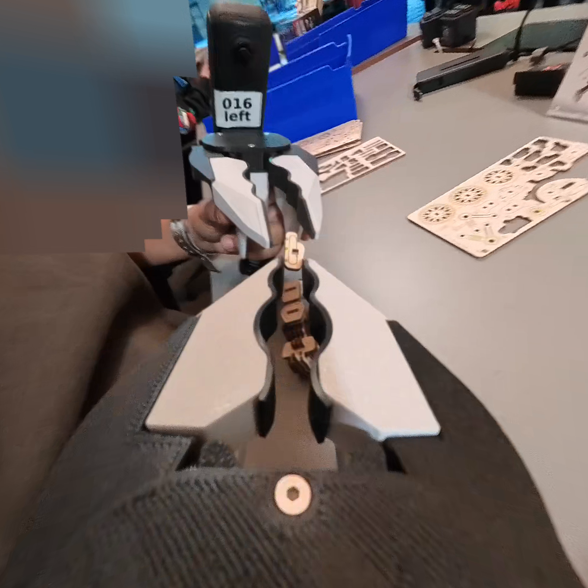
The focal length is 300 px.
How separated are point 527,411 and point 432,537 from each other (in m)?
0.159

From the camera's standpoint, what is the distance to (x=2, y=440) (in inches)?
5.36

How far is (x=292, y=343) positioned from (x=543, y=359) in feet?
0.497

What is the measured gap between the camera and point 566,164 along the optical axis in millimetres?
269

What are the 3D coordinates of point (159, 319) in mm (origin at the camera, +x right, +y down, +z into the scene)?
(-134, 26, 301)

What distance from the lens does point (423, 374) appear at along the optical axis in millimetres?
76

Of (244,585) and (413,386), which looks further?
(413,386)

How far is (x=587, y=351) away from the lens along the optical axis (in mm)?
170

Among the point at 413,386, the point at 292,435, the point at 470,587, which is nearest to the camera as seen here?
the point at 470,587

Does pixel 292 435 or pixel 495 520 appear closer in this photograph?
pixel 495 520

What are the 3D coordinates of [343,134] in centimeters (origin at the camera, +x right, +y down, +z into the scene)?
(8.4, -26.9, 50.1)

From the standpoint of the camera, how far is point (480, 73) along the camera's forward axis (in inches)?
18.62

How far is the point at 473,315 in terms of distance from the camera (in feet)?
0.690

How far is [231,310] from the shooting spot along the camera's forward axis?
98 mm

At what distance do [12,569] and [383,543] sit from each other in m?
0.055

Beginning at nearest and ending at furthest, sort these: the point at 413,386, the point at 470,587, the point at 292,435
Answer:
the point at 470,587, the point at 413,386, the point at 292,435

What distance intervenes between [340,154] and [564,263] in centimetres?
35.3

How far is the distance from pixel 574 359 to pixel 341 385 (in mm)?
176

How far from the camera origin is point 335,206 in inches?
14.75

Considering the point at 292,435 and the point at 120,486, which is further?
the point at 292,435

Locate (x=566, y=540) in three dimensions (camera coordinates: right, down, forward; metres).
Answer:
(0.115, 0.103, 0.128)

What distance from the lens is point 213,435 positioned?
0.210 feet

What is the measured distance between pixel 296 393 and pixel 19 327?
0.576ft
